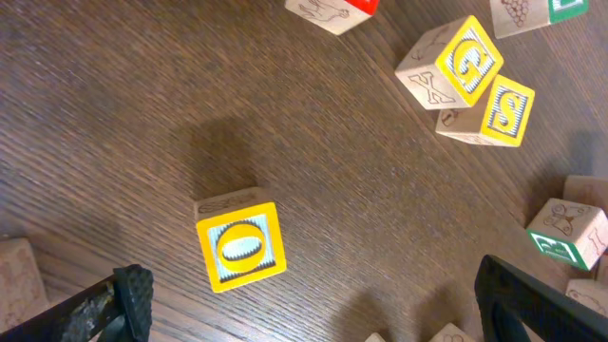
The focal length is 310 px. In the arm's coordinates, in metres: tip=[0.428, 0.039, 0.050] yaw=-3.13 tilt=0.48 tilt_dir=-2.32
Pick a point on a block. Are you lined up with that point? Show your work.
Block: pixel (446, 71)
Where the gripper would land: (276, 247)
Error right in the picture ≈ 0.080 m
Error up in the picture ≈ 0.074 m
Picture right, in the arm's axes = (cos(yaw), sin(yaw)) = (cos(-3.13), sin(-3.13)) = (-1.000, -0.012)
Picture up, in the arm's axes = (-sin(yaw), cos(yaw)) = (0.012, -1.000)
Move = error right · picture right + error up · picture up = 0.080 · (-1.000, -0.012) + 0.074 · (0.012, -1.000) = (-0.079, -0.075) m
Goal = tip + move = (0.428, 0.039) + (-0.079, -0.075) = (0.349, -0.036) m
Distance to move = √((-0.079)² + (-0.075)²) = 0.109 m
Lined up (within 0.02 m)? 0.109 ≥ 0.02, so no
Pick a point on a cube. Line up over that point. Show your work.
Cube: pixel (568, 226)
Where the gripper would land: (276, 247)
Error right in the picture ≈ 0.197 m
Error up in the picture ≈ -0.012 m (measured parallel to the ground, though from here the point appears above the landing spot)
Picture right, in the arm's axes = (cos(yaw), sin(yaw)) = (cos(-3.13), sin(-3.13)) = (-1.000, -0.012)
Picture up, in the arm's axes = (-sin(yaw), cos(yaw)) = (0.012, -1.000)
Move = error right · picture right + error up · picture up = 0.197 · (-1.000, -0.012) + (-0.012) · (0.012, -1.000) = (-0.197, 0.010) m
Goal = tip + move = (0.428, 0.039) + (-0.197, 0.010) = (0.231, 0.049) m
Distance to move = √((-0.197)² + 0.010²) = 0.197 m
Lined up before the move (within 0.02 m)? 0.197 ≥ 0.02, so no
